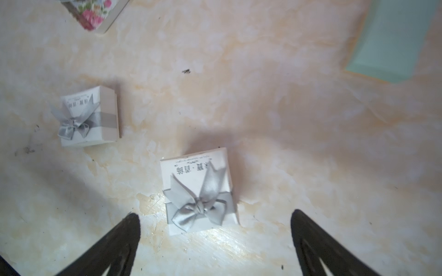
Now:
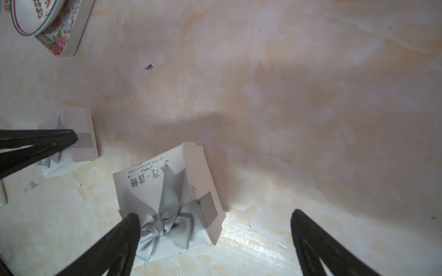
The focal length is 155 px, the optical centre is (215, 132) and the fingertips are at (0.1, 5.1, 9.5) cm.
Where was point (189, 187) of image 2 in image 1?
[226, 181]
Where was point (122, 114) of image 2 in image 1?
[151, 105]
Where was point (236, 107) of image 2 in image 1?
[258, 126]
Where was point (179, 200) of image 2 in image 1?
[217, 190]
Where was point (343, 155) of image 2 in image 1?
[328, 176]
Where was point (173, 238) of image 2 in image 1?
[210, 217]
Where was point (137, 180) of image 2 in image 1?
[183, 169]
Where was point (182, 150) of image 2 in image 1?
[224, 153]
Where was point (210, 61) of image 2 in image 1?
[244, 84]
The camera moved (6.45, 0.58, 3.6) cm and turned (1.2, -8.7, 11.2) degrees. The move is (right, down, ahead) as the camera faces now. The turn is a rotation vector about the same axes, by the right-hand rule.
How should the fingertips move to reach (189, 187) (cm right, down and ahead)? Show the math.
Same point in image 1: (226, 181)
Lens distortion: small
Without the rotation = (226, 181) rotated by (-1.2, 8.7, -11.2) degrees = (260, 180)
Parallax in x = 260 − 189 = 71 px
Pixels from centre = 260 − 215 = 45 px
Depth = (focal length × move right − pixels from centre × move ahead) / parallax = (155 × 6.45 − 45 × 3.6) / 71 = (999.75 − 162) / 71 = 837.75 / 71 = 11.8 cm
Right of the camera ≈ -2.0 cm
Down from the camera ≈ 3.9 cm
Offset = (right, down, depth) − fingertips = (-2.0, 3.9, 11.8) − (0.1, 5.1, 9.5) = (-2.1, -1.2, 2.3) cm
Would the fingertips close on that exact spot? no
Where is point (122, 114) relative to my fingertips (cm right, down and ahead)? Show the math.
Same point in image 1: (151, 105)
Lens distortion: small
Without the rotation = (151, 105) rotated by (-1.2, 8.7, -11.2) degrees = (174, 120)
Parallax in x = 174 − 122 = 52 px
Pixels from centre = 174 − 215 = -41 px
Depth = (focal length × move right − pixels from centre × move ahead) / parallax = (155 × 6.45 − (-41) × 3.6) / 52 = (999.75 − (-147.6)) / 52 = 1147.35 / 52 = 22.1 cm
Right of the camera = (x − centre x) × depth / focal length = (122 − 215) × 22.1 / 155 = -13.3 cm
Down from the camera = (y − centre y) × depth / focal length = (114 − 132) × 22.1 / 155 = -2.6 cm
Offset = (right, down, depth) − fingertips = (-13.3, -2.6, 22.1) − (0.1, 5.1, 9.5) = (-13.4, -7.7, 12.6) cm
Would the fingertips close on that exact spot? no
